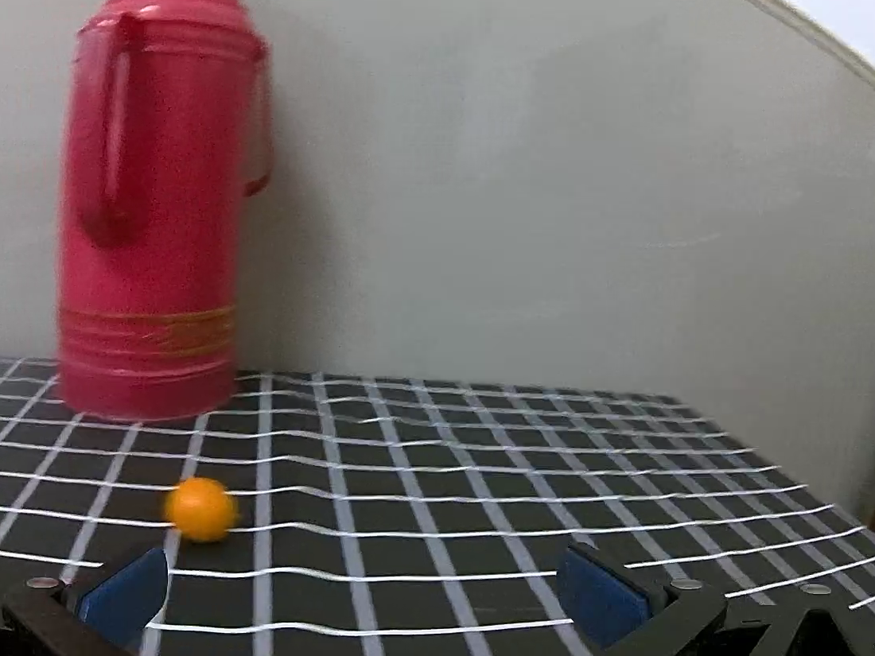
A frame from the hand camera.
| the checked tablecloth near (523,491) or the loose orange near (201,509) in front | the loose orange |
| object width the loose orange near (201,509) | 3.5 cm |
